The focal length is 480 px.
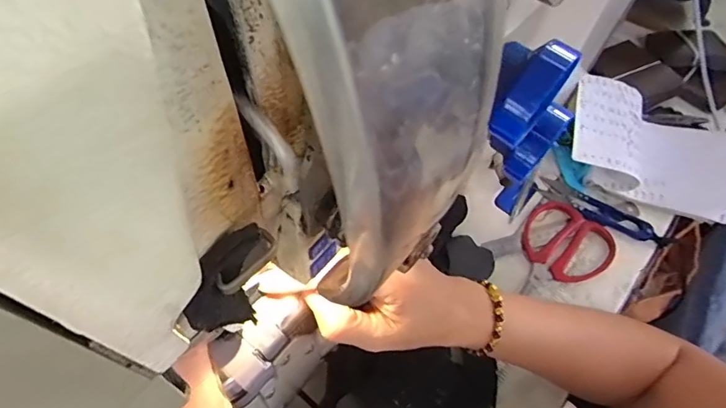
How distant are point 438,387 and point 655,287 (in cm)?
36.3

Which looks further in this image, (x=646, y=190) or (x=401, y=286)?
(x=646, y=190)

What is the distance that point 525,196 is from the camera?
1.728 ft

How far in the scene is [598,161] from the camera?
47.7 centimetres

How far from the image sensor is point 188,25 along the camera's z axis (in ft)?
0.232

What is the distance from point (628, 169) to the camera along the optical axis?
0.486 metres

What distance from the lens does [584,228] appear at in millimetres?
504

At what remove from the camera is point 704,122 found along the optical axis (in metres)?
0.567

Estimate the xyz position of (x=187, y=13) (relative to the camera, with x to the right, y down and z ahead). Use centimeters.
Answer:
(-2.5, -2.8, 6.9)

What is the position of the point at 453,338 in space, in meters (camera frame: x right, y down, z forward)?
(0.058, 0.087, 0.308)

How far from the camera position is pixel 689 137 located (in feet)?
1.818

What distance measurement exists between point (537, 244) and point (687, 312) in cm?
34.0

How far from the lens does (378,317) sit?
0.870ft

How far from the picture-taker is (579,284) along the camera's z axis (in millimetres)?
469

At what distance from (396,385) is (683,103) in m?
0.535

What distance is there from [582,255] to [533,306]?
0.162 meters

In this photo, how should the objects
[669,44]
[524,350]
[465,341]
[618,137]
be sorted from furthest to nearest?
[669,44], [618,137], [524,350], [465,341]

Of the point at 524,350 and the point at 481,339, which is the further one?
the point at 524,350

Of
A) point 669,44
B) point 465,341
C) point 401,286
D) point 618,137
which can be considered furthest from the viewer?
point 669,44

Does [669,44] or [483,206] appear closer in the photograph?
[483,206]

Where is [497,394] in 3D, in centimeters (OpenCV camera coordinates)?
(11.5, 16.3, 40.9)

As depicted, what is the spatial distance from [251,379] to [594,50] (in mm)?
435

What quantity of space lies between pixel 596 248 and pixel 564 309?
14.5 cm
